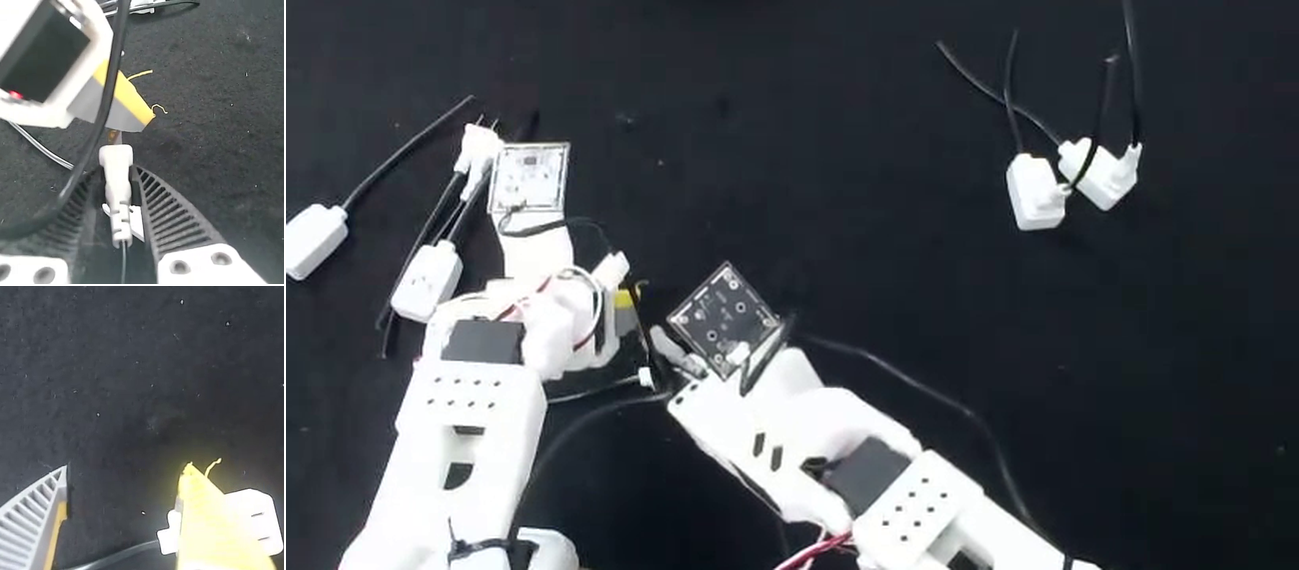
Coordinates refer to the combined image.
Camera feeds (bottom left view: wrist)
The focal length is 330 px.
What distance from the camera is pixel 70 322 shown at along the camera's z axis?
0.18 meters

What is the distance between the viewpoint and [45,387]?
0.17m

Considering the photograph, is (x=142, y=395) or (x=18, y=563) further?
(x=142, y=395)

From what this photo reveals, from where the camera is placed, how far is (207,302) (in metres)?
0.19

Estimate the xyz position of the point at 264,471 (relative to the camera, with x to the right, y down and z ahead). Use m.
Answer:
(0.066, 0.024, 0.188)

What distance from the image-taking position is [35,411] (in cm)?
16.9

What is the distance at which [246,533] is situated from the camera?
0.09 metres

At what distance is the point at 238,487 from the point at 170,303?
0.11 m

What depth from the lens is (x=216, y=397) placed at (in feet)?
0.61

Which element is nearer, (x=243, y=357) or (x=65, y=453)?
(x=65, y=453)

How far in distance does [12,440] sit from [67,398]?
3.7 cm

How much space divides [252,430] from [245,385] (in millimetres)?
25

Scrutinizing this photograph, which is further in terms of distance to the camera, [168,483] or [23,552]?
[168,483]

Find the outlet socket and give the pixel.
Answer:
(260,518)

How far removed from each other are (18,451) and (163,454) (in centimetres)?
7.7

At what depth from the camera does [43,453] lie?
0.550 feet

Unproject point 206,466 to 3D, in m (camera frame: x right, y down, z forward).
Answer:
(0.035, 0.021, 0.183)

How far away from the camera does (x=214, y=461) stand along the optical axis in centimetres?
18.4

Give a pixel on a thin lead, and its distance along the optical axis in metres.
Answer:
(98, 560), 0.168 metres
